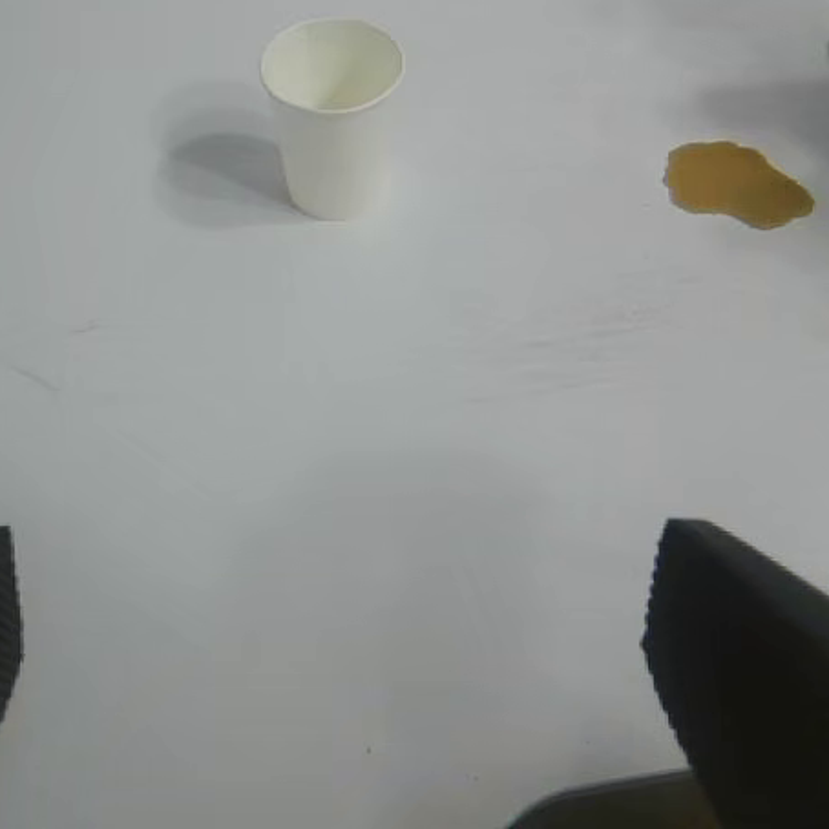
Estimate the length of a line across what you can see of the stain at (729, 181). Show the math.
Actual size ≈ 7.9 cm
Endpoints: (666, 166), (813, 202)
Apparent size = √((813 - 666)² + (202 - 166)²) = 151 px
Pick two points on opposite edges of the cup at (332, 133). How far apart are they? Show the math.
Actual size ≈ 10.0 cm
Endpoints: (332, 19), (332, 218)
Apparent size = 218 - 19 = 199 px
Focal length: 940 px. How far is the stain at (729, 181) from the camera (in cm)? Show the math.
Depth = focal length · actual size / apparent size = 940 · 7.9 / 151 = 49.2 cm
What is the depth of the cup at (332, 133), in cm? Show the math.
Depth = focal length · actual size / apparent size = 940 · 10.0 / 199 = 47.2 cm
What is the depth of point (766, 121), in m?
0.55
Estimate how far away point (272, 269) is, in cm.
48.7
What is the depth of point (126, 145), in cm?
54.7
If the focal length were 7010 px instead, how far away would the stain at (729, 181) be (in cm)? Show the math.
Depth = focal length · actual size / apparent size = 7010 · 7.9 / 151 = 366.7 cm
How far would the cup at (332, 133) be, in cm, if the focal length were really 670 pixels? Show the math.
Depth = focal length · actual size / apparent size = 670 · 10.0 / 199 = 33.7 cm
